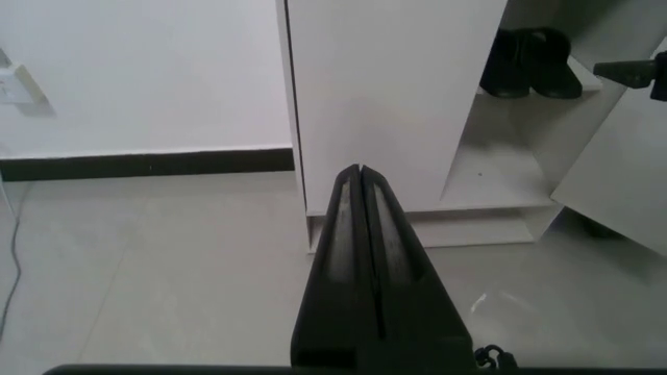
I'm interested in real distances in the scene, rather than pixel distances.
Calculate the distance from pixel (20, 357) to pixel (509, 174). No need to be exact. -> 80 cm
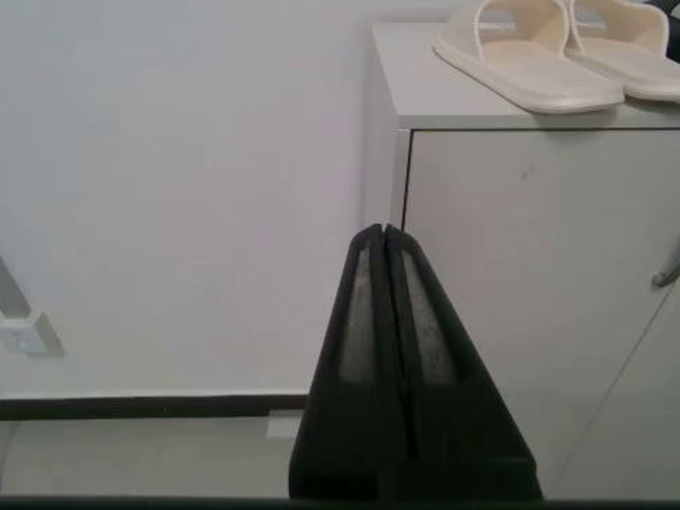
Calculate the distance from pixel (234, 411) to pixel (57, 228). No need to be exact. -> 39 cm
